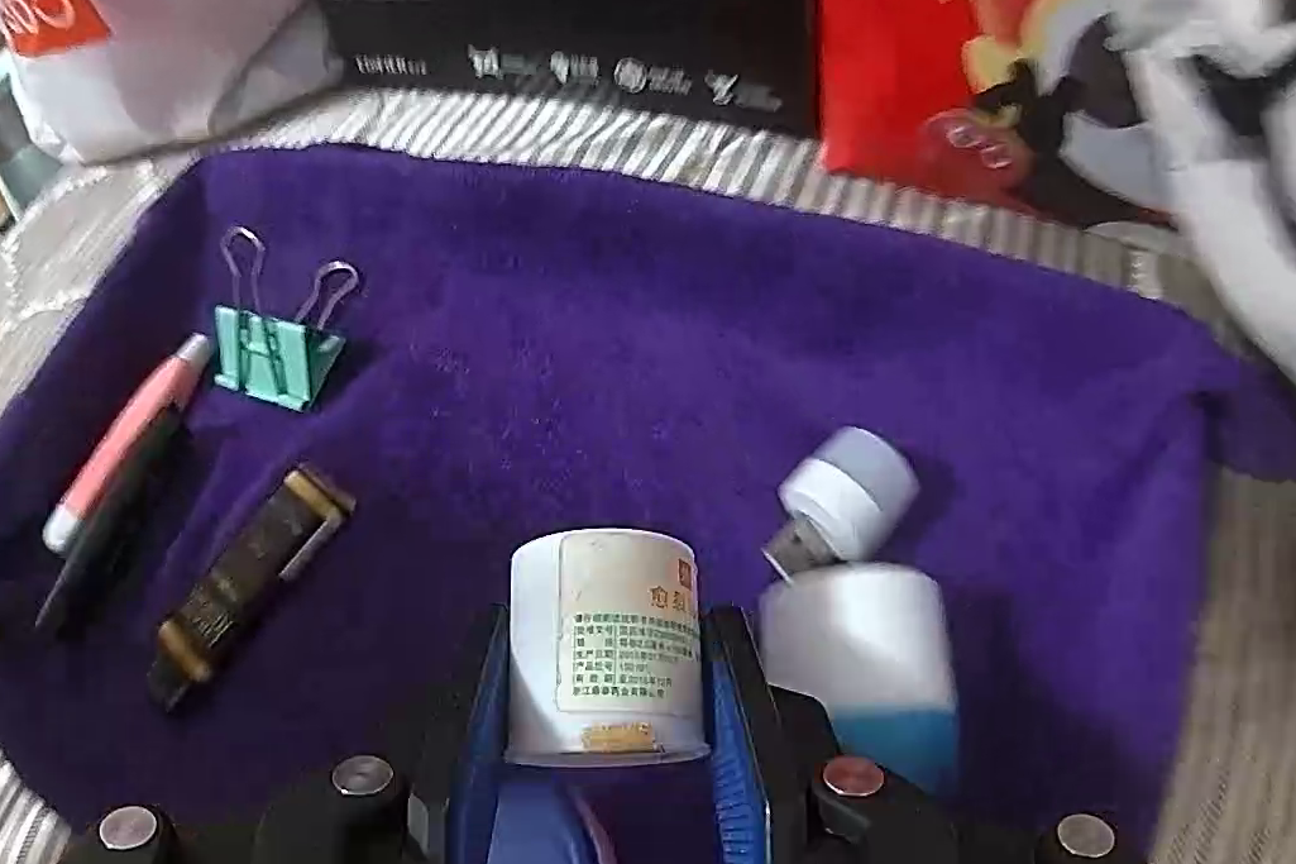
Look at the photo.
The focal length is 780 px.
The true width of the smooth white cylindrical bottle is 2.7 cm.
distance from the smooth white cylindrical bottle at (606, 645) to the fuzzy purple towel at (656, 352) is roughly 11.8 cm
In terms of distance to the camera, between the fuzzy purple towel and the smooth white cylindrical bottle the larger belongs to the fuzzy purple towel.
